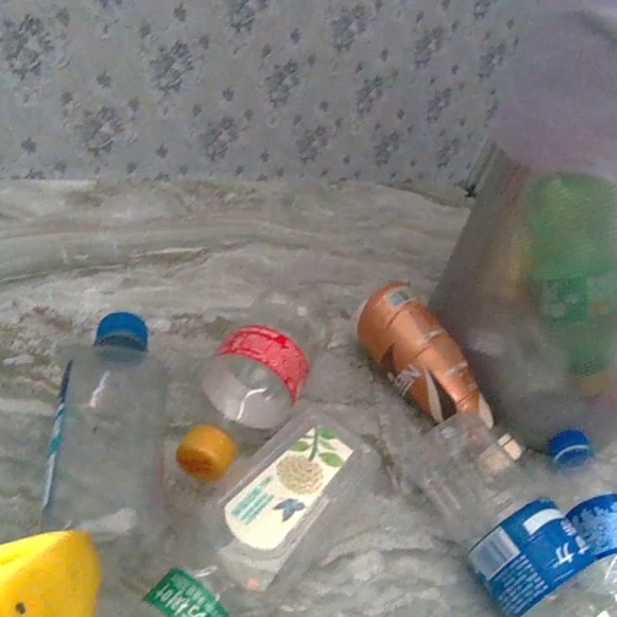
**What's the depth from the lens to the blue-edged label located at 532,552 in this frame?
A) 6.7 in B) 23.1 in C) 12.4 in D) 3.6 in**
C) 12.4 in

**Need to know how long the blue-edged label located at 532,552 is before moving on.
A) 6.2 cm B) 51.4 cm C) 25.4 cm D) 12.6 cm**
A) 6.2 cm

